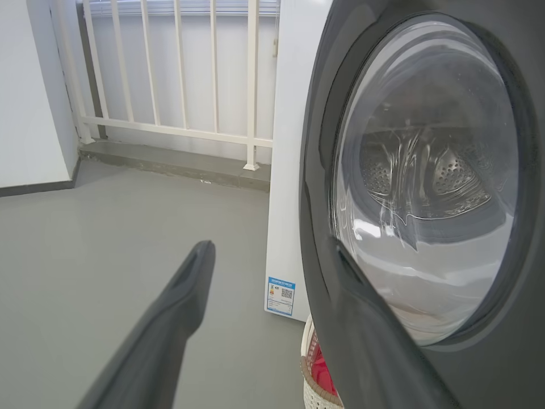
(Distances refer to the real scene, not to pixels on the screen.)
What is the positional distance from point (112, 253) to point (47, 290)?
184mm

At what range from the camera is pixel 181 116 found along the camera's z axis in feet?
4.314

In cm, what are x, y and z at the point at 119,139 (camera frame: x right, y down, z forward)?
(-83.2, -35.4, 152.4)

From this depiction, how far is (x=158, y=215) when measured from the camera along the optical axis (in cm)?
106.5

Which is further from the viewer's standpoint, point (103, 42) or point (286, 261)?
point (103, 42)

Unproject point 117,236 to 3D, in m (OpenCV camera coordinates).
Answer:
(-0.512, 0.107, 0.937)

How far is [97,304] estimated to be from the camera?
2.264ft

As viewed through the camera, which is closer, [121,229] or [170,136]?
[121,229]

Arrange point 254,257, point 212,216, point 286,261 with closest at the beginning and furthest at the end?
point 286,261
point 254,257
point 212,216

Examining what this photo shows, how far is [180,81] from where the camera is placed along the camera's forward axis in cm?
123.3

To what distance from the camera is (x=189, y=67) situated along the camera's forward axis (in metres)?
1.195

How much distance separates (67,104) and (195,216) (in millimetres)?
844

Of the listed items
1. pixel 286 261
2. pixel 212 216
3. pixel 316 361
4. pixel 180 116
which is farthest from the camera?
pixel 180 116

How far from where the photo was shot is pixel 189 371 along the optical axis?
1.809 feet

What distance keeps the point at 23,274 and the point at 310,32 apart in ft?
3.091

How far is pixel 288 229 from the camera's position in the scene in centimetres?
55.1

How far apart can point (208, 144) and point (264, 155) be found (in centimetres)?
31.0

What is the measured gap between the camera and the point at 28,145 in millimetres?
1135

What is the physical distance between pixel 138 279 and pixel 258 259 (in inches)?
13.23

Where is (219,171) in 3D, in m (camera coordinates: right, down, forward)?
(-0.241, -0.148, 1.278)

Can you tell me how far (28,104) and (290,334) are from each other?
1.296 meters

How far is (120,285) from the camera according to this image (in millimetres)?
750

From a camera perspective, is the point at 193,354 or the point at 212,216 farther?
the point at 212,216
